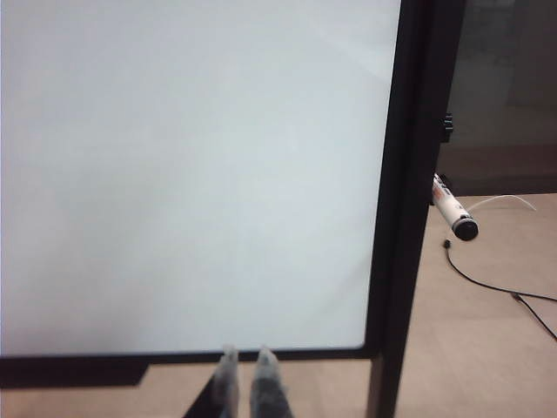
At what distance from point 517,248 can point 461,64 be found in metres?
0.914

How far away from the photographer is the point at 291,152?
0.986 feet

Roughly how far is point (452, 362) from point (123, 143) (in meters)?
1.252

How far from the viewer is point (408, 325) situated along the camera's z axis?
0.366 meters

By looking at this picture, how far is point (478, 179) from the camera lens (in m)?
2.240

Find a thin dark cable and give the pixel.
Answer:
(488, 286)

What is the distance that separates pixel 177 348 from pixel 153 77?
10.16 inches

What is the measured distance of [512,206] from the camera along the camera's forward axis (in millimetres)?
2140

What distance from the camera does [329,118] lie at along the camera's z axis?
11.36 inches

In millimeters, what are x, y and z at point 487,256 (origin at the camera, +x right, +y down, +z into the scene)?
(891, 212, 1735)

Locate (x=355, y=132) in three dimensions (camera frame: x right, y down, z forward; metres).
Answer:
(0.053, -0.056, 0.294)

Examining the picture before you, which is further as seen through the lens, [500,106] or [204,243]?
[500,106]

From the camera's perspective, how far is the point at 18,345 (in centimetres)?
38.8

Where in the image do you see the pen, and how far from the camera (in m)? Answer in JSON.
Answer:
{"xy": [454, 213], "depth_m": 0.277}

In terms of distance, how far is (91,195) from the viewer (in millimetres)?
315

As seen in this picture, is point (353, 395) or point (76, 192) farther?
point (353, 395)

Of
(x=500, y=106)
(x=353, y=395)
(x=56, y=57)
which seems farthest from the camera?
(x=500, y=106)

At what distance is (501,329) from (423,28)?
1.379m

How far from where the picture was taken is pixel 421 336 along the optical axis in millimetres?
1329
